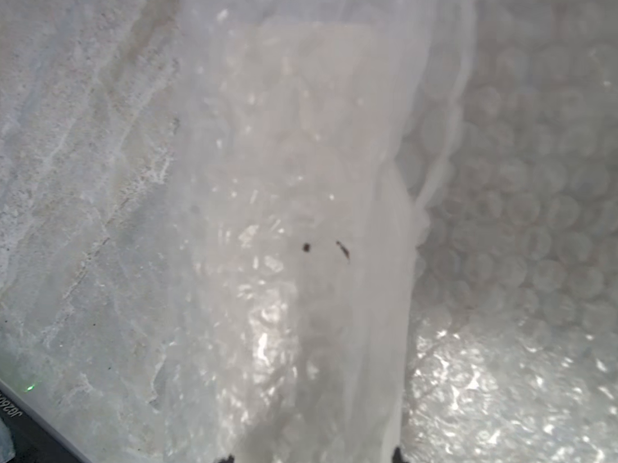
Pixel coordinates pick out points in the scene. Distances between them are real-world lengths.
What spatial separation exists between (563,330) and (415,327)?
0.05m

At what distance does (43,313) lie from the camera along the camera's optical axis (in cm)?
23.4

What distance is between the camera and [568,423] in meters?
0.12

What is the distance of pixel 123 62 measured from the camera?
17.8 centimetres

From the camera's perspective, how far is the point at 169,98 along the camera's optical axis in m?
0.17

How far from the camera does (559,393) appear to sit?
0.12 m

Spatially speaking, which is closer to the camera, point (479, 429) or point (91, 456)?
point (479, 429)

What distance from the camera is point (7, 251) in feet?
0.78

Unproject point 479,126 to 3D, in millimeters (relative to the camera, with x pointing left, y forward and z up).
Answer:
(-55, 122, 31)

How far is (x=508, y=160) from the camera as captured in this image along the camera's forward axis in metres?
0.12

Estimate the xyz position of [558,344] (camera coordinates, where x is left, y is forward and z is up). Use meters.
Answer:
(-0.085, 0.120, -0.036)

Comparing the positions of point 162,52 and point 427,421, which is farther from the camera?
point 162,52

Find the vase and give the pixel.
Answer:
[309, 164]

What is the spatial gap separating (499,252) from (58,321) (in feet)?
0.79

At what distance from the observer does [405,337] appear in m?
0.14

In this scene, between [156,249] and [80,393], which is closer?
[156,249]

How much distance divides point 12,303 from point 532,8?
301mm

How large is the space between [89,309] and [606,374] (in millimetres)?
242
